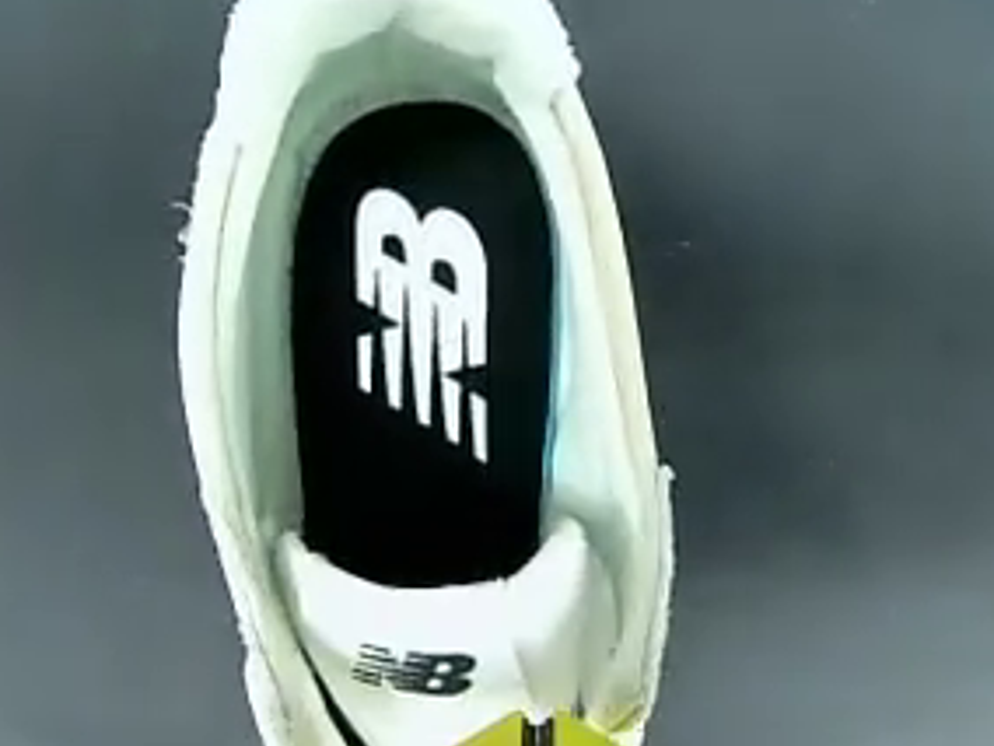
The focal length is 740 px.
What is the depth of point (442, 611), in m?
0.113
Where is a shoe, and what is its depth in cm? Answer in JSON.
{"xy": [435, 492], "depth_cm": 16.3}
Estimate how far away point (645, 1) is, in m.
0.186
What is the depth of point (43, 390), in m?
0.179
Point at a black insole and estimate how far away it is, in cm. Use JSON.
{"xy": [418, 246], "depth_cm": 15.1}
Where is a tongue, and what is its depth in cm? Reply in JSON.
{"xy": [428, 667], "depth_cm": 11.6}
